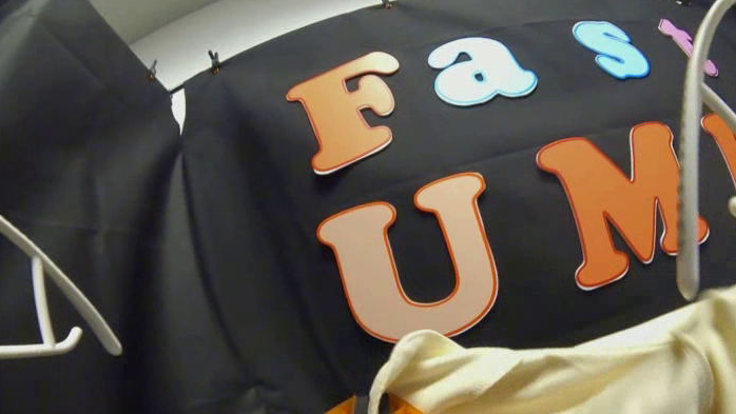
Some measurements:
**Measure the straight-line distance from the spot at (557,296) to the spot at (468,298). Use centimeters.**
roughly 17.3 cm

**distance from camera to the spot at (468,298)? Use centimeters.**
roughly 57.9 cm

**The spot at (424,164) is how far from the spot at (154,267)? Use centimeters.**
roughly 60.7 cm

